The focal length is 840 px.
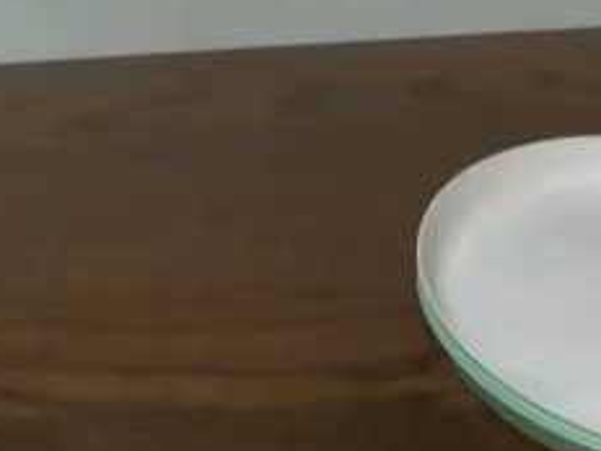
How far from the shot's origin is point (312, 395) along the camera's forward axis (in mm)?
335

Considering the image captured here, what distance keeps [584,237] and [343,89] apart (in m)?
0.205

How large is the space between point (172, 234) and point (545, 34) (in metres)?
0.324

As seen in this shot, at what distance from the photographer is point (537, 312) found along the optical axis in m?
0.360

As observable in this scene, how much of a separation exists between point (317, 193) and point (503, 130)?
0.122 m

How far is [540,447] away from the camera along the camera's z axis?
1.027 feet

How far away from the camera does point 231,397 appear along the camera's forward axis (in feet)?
1.097

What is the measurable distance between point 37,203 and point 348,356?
20.4 centimetres

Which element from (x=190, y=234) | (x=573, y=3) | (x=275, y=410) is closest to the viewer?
(x=275, y=410)

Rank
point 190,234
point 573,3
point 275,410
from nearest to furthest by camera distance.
point 275,410
point 190,234
point 573,3

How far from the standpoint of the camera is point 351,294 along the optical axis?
0.384 m

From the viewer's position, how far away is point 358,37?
59.6 centimetres

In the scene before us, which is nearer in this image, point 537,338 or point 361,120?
point 537,338

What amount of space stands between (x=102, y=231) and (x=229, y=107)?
0.143m

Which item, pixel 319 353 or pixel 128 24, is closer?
pixel 319 353

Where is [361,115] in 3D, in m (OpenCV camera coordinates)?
(0.036, -0.068, 0.518)

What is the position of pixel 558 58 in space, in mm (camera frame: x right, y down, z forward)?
(170, -112, 568)

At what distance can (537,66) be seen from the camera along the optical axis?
22.13 inches

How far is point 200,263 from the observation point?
0.406 m

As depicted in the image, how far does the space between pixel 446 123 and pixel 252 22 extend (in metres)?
0.167

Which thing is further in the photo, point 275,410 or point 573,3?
point 573,3

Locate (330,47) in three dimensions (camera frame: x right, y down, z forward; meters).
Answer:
(0.021, -0.128, 0.602)

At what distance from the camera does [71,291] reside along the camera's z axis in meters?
0.392
